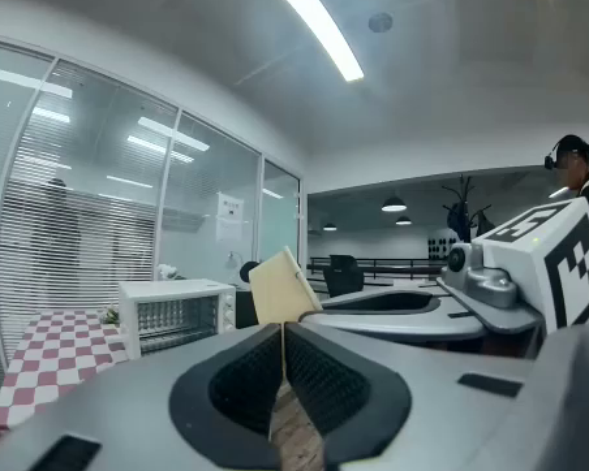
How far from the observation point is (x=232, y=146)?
182.2 cm

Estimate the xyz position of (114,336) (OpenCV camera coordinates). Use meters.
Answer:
(-0.789, 0.473, 0.626)

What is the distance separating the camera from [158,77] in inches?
43.58

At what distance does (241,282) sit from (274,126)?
6.604 ft

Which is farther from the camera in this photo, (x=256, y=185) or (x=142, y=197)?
(x=256, y=185)

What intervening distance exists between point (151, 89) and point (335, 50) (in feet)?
5.043

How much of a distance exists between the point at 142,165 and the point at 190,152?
0.437m

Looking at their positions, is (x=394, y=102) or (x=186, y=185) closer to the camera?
(x=186, y=185)

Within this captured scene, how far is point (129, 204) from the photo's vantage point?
106.3cm

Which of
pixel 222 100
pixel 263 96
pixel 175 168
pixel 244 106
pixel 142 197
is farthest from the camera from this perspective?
pixel 263 96

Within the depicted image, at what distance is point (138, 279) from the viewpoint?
1108 millimetres

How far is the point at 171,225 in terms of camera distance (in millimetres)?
1323

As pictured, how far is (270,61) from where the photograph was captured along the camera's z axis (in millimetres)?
1537

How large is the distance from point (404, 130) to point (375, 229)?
160.80 inches

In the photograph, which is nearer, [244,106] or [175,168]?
[175,168]

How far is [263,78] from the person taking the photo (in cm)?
190.6

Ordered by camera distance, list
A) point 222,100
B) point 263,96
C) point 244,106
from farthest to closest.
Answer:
point 263,96, point 244,106, point 222,100

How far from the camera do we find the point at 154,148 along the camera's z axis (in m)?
1.183

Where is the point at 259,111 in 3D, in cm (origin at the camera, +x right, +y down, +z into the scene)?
(-41.1, -155.4, 214.9)

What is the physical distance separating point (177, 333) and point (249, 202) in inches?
59.46

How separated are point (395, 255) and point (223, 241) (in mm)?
5534

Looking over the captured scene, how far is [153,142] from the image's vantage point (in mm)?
1167

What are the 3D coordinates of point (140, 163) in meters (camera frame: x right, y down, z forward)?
(-1.099, -0.508, 1.105)
